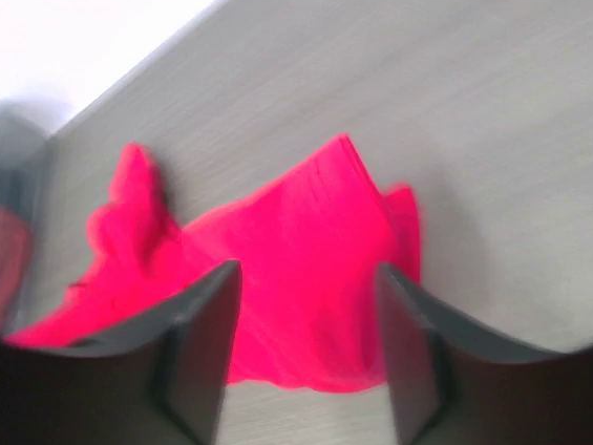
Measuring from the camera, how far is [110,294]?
469mm

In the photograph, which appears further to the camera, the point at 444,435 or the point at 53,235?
the point at 53,235

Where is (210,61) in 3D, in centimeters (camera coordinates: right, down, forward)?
(-11.0, -20.7, 53.0)

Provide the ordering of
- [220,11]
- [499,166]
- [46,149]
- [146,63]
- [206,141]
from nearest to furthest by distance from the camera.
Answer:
1. [499,166]
2. [206,141]
3. [220,11]
4. [146,63]
5. [46,149]

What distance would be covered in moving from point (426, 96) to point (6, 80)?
65.8cm

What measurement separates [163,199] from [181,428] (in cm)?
44.1

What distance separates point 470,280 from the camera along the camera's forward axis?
0.280m

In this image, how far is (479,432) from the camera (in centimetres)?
6.2

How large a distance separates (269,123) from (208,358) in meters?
0.360

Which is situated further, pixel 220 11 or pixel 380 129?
pixel 220 11

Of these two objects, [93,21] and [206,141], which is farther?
[93,21]

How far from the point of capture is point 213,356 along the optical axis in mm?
112

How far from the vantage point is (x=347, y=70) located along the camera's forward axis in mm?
392

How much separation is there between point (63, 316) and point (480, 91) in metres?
0.498

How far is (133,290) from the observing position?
0.449m

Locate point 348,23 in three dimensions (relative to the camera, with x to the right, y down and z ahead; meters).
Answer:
(0.053, -0.200, 0.407)

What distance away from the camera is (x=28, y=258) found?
66.2 cm

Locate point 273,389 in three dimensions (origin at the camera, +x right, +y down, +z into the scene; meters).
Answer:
(-0.019, 0.143, 0.352)

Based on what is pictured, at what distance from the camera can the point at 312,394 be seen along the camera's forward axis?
1.080 ft

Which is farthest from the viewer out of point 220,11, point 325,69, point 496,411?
point 220,11

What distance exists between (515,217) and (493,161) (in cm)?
4.6

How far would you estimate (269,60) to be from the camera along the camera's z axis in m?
0.464

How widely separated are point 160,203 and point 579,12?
1.402ft
